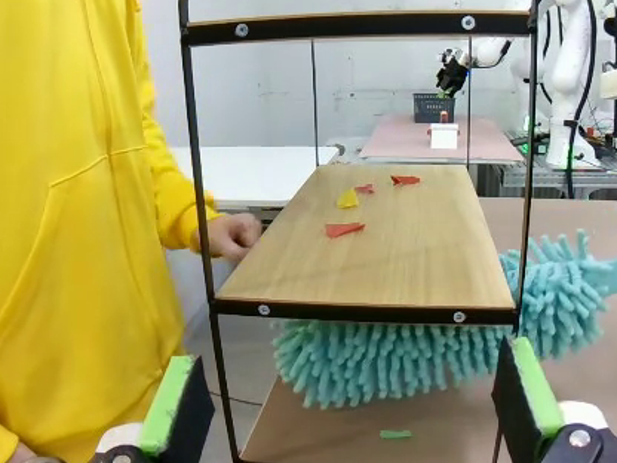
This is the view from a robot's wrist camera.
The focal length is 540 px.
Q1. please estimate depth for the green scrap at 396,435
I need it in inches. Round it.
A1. Estimated at 17 inches.

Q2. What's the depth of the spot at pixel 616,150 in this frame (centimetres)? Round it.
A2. I'd estimate 210 centimetres.

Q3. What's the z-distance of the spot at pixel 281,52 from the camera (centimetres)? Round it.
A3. Roughly 350 centimetres.

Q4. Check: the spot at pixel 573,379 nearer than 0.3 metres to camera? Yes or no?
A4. No.

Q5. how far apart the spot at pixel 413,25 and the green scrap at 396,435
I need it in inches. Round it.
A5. Around 13 inches.

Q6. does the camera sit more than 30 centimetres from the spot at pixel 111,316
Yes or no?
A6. Yes.

